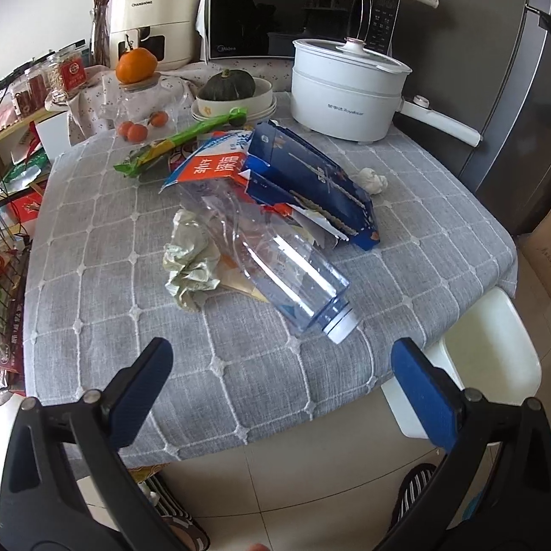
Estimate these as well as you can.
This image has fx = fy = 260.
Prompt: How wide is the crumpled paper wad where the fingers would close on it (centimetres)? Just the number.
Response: 5.2

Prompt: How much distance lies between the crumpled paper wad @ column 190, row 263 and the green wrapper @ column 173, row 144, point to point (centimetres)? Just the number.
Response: 15.8

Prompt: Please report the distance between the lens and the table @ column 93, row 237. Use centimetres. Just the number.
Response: 26.5

